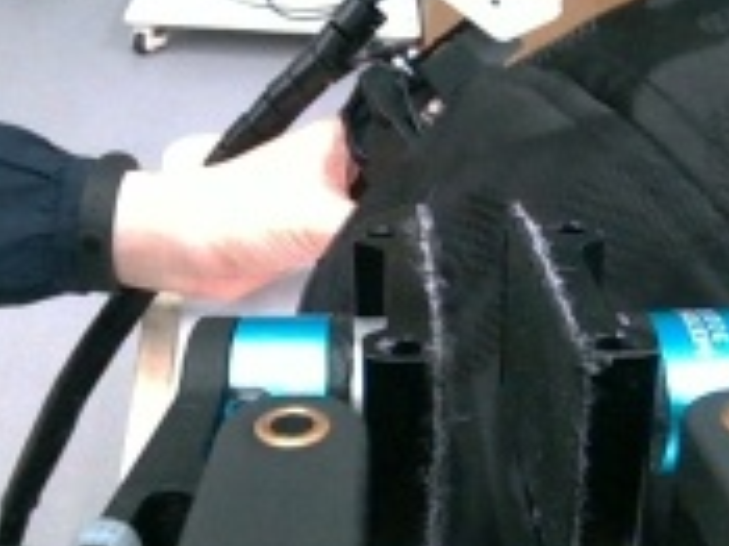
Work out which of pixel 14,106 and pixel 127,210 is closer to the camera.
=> Pixel 127,210.
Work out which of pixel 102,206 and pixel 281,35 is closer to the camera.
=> Pixel 102,206.
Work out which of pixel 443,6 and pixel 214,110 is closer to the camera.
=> Pixel 443,6.
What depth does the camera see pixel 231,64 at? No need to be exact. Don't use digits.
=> One hundred ninety-eight centimetres.
